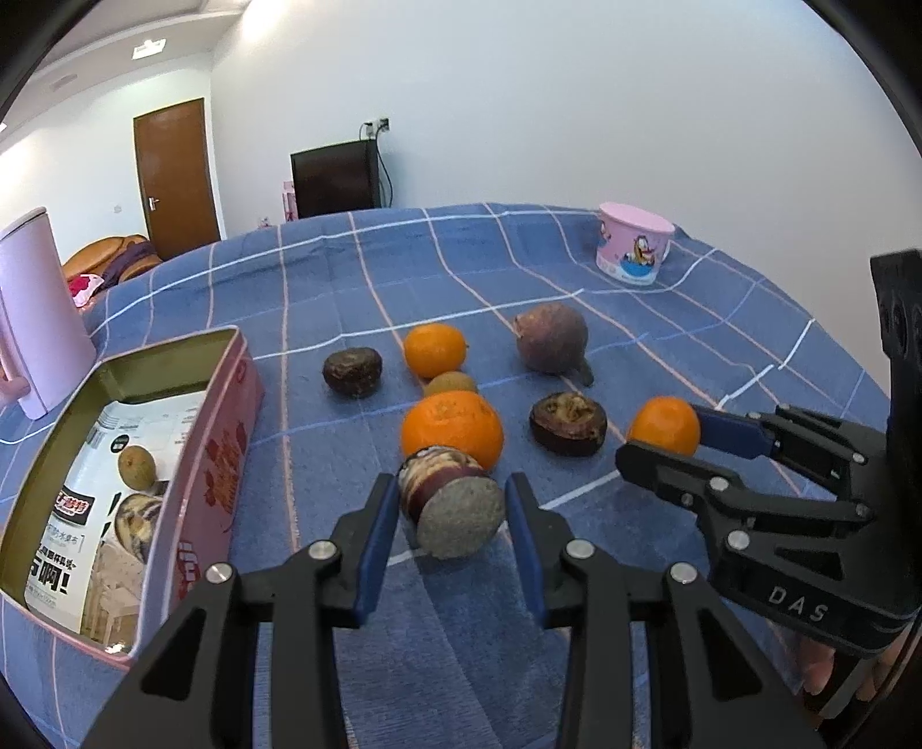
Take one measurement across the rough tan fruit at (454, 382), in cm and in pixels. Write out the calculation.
True size: about 2.6 cm
Endpoints: (426, 384), (474, 381)
Size in the image = sqrt((474 - 426)^2 + (384 - 381)^2) = 48 px
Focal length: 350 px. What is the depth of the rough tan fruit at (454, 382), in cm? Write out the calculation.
Depth = focal length * true size / size in the image = 350 * 2.6 / 48 = 19.0 cm
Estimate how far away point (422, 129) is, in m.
1.206
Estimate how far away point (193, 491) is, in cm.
11.0
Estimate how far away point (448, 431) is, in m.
0.146
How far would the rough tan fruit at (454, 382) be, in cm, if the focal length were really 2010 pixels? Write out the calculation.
Depth = focal length * true size / size in the image = 2010 * 2.6 / 48 = 108.9 cm
